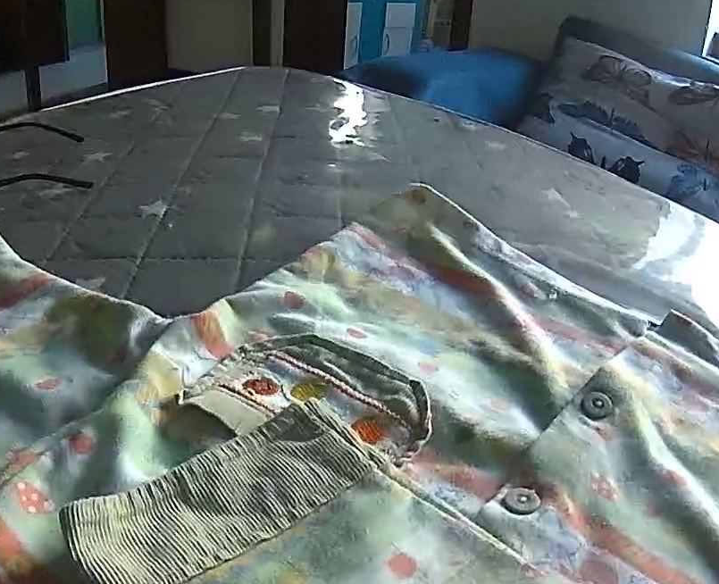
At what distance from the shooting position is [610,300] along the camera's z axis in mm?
355

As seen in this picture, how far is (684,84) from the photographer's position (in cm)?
157.2

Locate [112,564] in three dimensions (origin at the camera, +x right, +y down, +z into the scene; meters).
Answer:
(-0.066, 0.071, 0.157)

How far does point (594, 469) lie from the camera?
232 mm

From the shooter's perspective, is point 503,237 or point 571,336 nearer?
point 571,336

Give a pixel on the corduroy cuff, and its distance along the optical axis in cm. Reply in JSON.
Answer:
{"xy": [203, 515], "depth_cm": 17.9}

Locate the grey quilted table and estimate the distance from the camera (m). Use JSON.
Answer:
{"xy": [203, 149], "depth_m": 0.498}

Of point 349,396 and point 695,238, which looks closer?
point 349,396

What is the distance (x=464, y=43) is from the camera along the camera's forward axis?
7.143ft

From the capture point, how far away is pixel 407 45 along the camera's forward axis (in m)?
3.598

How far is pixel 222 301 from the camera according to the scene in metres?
0.286

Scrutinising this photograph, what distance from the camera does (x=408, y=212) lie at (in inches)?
15.07

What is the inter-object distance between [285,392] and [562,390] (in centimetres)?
11.8

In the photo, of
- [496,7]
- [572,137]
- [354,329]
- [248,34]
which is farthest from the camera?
[248,34]

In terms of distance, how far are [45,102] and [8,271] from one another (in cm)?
345.2

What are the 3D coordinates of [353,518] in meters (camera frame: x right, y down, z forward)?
(-0.001, 0.066, 0.186)

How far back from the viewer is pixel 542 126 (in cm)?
166.7

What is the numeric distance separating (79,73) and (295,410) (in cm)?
412.7

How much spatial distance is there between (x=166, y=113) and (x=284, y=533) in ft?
1.652
